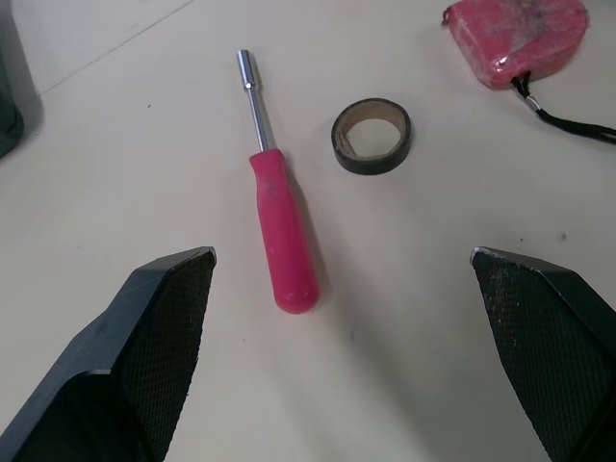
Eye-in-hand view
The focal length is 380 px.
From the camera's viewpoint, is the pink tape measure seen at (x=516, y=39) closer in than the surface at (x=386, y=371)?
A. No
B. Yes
A
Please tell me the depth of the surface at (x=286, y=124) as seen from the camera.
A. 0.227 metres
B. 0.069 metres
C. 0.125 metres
A
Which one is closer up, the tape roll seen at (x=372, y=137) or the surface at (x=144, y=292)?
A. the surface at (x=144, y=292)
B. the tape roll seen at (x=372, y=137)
A
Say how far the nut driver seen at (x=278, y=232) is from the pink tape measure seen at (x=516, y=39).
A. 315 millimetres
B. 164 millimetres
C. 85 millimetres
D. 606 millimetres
B
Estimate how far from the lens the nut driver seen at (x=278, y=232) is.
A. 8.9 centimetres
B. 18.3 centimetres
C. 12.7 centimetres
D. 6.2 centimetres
B
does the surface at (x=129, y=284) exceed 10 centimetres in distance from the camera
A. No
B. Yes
A
